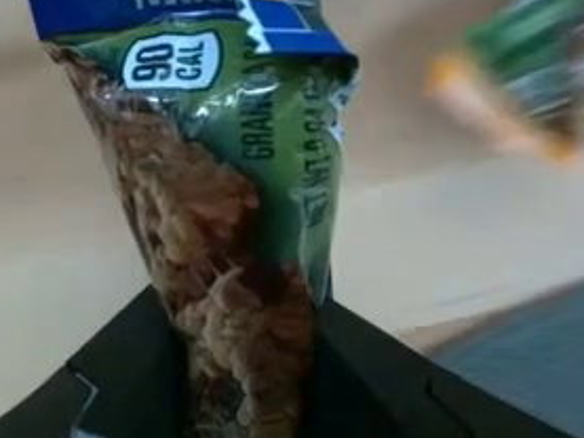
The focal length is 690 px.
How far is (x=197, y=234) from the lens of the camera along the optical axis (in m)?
0.077

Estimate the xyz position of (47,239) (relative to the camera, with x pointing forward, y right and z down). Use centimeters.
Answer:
(15.7, -5.9, 0.5)

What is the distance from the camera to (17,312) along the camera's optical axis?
161 millimetres

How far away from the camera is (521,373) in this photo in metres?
0.205

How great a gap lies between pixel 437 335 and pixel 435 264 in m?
0.021

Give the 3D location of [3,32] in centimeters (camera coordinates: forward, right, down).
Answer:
(13.8, -6.2, -4.0)

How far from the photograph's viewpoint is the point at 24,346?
16.5 cm

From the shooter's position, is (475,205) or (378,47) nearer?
(378,47)

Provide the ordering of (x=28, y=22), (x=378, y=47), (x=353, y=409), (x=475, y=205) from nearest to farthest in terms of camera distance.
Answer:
(x=353, y=409) → (x=28, y=22) → (x=378, y=47) → (x=475, y=205)

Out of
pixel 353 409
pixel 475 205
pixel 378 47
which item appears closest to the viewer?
pixel 353 409

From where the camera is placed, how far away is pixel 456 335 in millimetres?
196

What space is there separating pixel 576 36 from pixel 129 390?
12.2 centimetres

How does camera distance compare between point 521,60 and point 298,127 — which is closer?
point 298,127

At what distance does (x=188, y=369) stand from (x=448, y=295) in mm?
121

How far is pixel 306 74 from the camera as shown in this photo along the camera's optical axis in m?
0.077

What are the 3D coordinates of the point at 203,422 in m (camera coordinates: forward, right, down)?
(0.084, -0.011, 0.025)

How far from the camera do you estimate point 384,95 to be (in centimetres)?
16.7

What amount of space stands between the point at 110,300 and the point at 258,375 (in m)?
0.093

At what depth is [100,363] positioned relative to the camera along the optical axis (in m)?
0.074

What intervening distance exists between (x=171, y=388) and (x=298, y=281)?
2.0 cm

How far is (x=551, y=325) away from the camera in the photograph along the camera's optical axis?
0.202 meters
